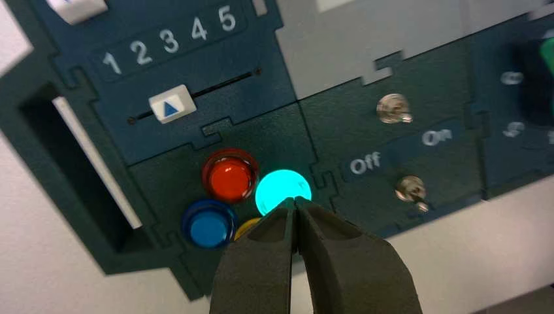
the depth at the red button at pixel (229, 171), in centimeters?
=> 15.2 cm
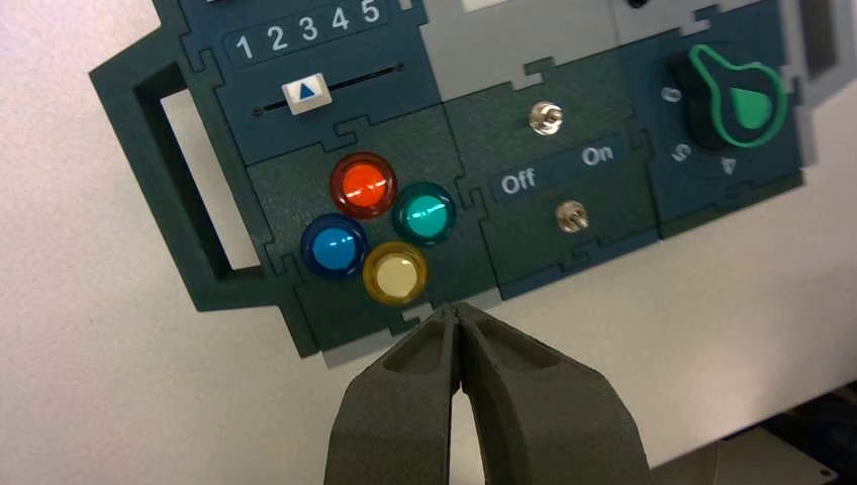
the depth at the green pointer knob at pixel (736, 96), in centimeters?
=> 21.9 cm
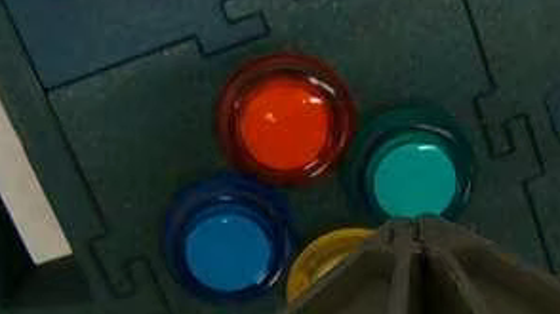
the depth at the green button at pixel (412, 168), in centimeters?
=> 19.5 cm
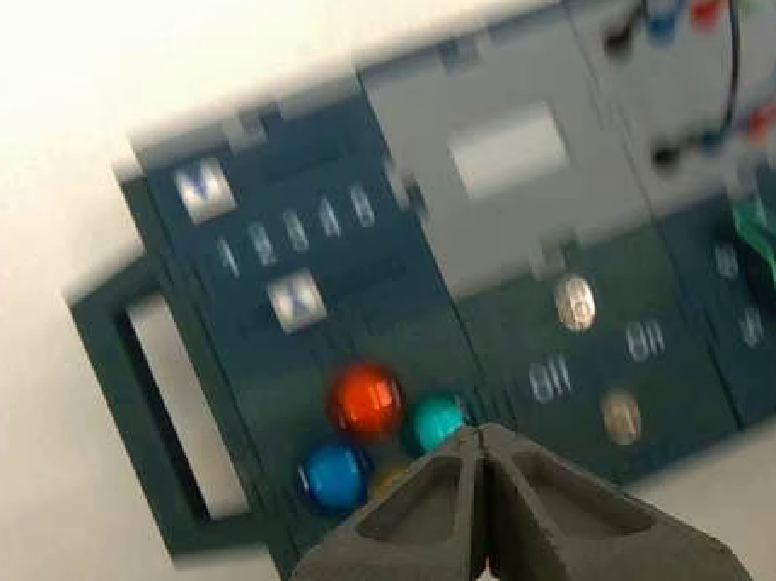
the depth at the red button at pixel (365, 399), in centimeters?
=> 30.1 cm
